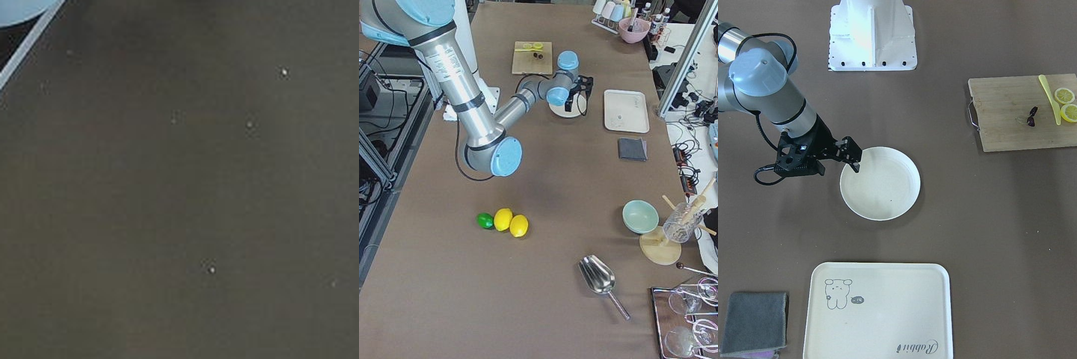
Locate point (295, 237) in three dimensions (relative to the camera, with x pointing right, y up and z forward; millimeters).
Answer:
(57, -28, 446)

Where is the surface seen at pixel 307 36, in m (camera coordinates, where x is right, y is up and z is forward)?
(0.069, 0.077, 0.468)

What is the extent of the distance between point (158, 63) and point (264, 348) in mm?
153

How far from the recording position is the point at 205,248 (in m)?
0.440

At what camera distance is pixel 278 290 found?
1.442 ft

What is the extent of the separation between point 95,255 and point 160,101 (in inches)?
3.43

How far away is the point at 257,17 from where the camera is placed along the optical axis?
1.536 feet

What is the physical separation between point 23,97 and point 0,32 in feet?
0.126

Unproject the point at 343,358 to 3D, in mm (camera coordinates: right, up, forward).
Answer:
(77, -85, 436)

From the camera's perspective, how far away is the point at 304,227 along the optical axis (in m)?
0.447

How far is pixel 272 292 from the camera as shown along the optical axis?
1.440 ft

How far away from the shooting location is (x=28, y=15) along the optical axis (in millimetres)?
365

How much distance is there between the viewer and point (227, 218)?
0.444 metres

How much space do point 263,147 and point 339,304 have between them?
85mm

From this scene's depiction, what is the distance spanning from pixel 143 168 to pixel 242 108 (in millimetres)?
61

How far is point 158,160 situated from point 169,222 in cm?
3.2

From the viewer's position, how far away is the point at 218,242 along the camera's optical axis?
442mm

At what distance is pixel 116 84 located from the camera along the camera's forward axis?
0.454 meters
